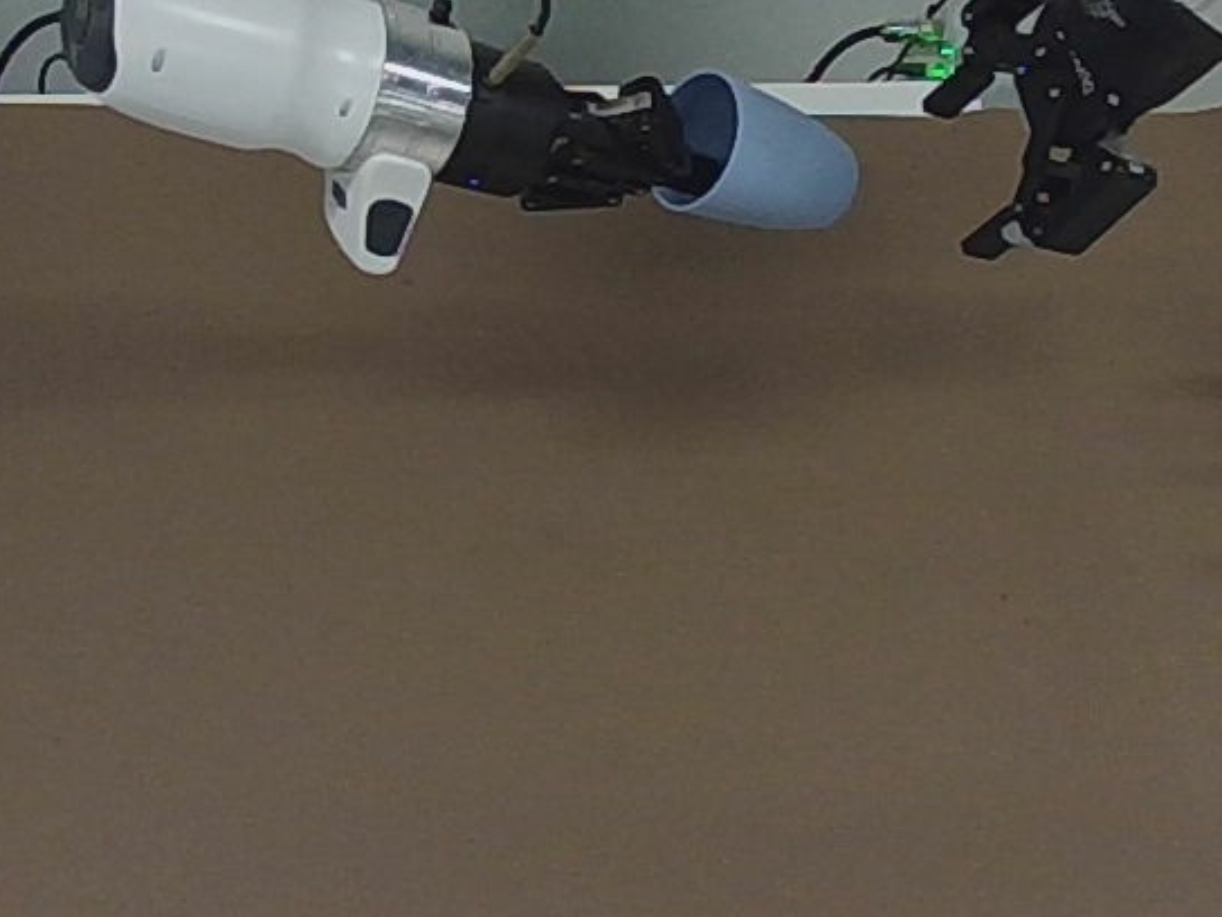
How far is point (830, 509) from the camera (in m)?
1.01
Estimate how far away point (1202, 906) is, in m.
0.84
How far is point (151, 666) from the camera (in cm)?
92.7
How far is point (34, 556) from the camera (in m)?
0.97
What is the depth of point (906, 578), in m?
0.98
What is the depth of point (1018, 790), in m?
0.89
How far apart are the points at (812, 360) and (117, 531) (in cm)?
53.6
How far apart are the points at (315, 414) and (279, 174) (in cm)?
26.3
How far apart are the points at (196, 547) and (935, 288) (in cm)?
61.5
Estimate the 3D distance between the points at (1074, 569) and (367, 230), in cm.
58.1
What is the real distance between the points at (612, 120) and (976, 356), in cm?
48.9
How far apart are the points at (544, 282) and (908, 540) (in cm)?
35.7
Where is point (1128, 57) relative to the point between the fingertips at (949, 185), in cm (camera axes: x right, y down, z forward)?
4.6, -3.9, -12.5
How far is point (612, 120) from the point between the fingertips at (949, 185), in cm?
18.3
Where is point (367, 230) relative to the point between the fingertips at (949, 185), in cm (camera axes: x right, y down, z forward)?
-30.3, 2.9, -4.7
